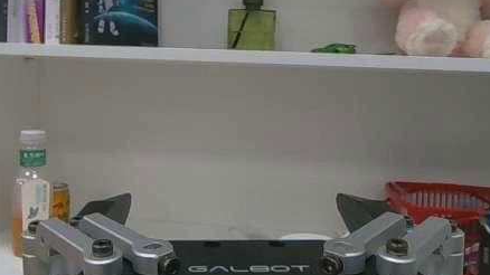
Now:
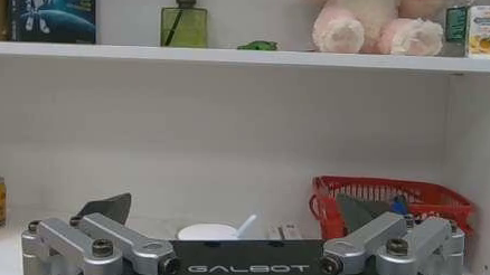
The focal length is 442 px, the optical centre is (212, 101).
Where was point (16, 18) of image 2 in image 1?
[89, 20]
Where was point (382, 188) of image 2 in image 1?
[454, 194]
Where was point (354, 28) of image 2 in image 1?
[447, 31]
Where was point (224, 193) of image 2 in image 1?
[289, 200]
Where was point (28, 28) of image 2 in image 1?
[100, 31]
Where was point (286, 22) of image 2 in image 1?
[355, 24]
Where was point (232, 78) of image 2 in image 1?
[298, 82]
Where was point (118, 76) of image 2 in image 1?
[180, 79]
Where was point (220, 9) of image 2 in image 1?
[287, 11]
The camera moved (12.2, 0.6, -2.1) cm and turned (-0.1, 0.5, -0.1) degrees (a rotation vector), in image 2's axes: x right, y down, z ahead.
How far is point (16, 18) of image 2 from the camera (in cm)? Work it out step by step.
Same point in image 1: (89, 20)
Lens distortion: small
Without the rotation = (89, 20) rotated by (0.1, -0.5, 0.1) degrees = (85, 19)
Shift in x = 85 − 16 = 69 px
Pixels from centre = 85 − 212 = -127 px
Depth = (focal length × move right − pixels from centre × move ahead) / shift = (442 × 12.2 − (-127) × (-2.1)) / 69 = (5392.4 − 266.7) / 69 = 5125.7 / 69 = 74.3 cm
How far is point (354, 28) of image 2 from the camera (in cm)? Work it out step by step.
Same point in image 1: (447, 31)
Lens distortion: small
Without the rotation = (447, 31) rotated by (0.1, -0.5, 0.1) degrees = (442, 31)
Shift in x = 442 − 354 = 88 px
Pixels from centre = 442 − 212 = 230 px
Depth = (focal length × move right − pixels from centre × move ahead) / shift = (442 × 12.2 − 230 × (-2.1)) / 88 = (5392.4 − (-483)) / 88 = 5875.4 / 88 = 66.8 cm
